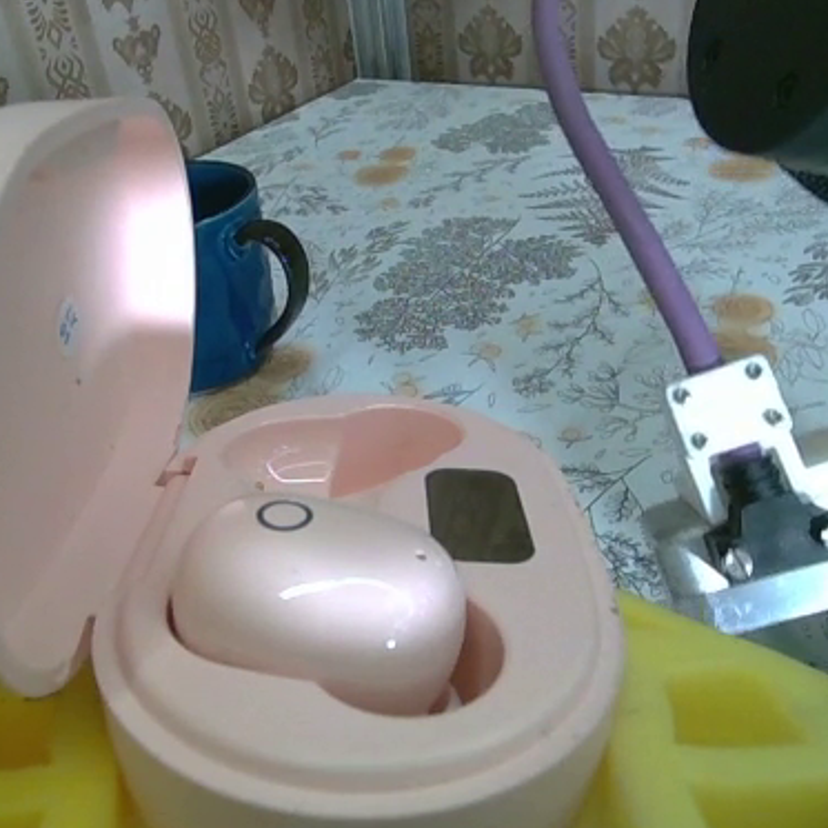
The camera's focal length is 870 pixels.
If a card slides sideways across the lens and the lid is still visible after the earbud located at (336, 593) is hidden, which side did the card come from, right or left?
Right.
From the viewpoint of someone facing the lens, which side is the lid on when compared to the earbud located at (336, 593), left or right?
Right.
If the blue mug and the lid swapped places, would the blue mug look smaller to the camera afterward?
No.
Would the earbud located at (336, 593) take up more of the picture if it were relocated to the blue mug's position?
No.
Does the pink charging case located at (12, 493) come before or after the image centre in a left-to-right scan?
Before.
If this photo were printed on thin paper and viewed from the back against a light, which side would the pink charging case located at (12, 493) be on, right or left?
Right.
